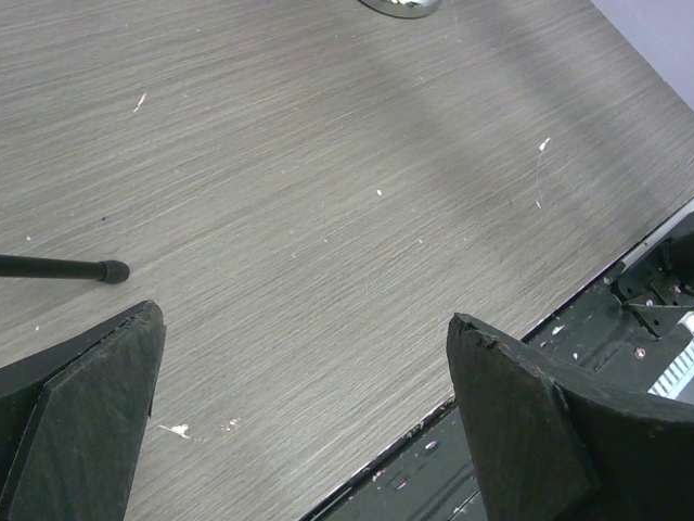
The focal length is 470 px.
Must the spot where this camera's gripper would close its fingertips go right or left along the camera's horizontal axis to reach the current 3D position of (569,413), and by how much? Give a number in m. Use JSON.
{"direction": "right", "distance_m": 0.051}

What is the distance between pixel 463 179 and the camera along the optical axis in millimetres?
505

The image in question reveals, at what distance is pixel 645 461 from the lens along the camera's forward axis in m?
0.064

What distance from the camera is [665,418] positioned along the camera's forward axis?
0.064m

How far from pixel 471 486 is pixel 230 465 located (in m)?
0.192

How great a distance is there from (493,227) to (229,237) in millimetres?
269

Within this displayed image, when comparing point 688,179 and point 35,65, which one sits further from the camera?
point 688,179

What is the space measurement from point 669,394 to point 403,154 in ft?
1.158

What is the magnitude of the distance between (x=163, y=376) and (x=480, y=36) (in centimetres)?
55.3

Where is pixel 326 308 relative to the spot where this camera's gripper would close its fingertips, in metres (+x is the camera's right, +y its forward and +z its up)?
(-0.005, 0.252, -0.022)

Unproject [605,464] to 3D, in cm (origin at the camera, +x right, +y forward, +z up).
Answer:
(3.8, 7.2, -3.0)

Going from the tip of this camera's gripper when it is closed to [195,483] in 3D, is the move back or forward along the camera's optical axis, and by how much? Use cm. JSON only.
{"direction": "forward", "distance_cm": 17.1}

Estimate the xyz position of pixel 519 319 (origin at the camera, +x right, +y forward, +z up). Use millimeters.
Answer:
(165, 459, -57)

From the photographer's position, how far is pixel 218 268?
0.384 metres

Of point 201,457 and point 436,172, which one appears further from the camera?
point 436,172

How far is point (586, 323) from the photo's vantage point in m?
0.480

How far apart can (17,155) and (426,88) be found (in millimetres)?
417

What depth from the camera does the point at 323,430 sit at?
36.2cm

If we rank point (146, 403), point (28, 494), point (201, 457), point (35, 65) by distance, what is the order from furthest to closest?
point (35, 65) → point (201, 457) → point (146, 403) → point (28, 494)

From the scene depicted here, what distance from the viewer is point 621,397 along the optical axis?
82 millimetres

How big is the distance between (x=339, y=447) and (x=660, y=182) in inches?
20.57

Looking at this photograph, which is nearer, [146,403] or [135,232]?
[146,403]

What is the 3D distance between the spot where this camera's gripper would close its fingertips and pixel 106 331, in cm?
5.9

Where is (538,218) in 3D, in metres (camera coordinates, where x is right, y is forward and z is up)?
(0.205, 0.517, 0.045)

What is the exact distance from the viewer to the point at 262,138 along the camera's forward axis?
448 millimetres

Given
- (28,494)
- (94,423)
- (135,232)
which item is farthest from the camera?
(135,232)

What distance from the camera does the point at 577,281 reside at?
0.499 metres
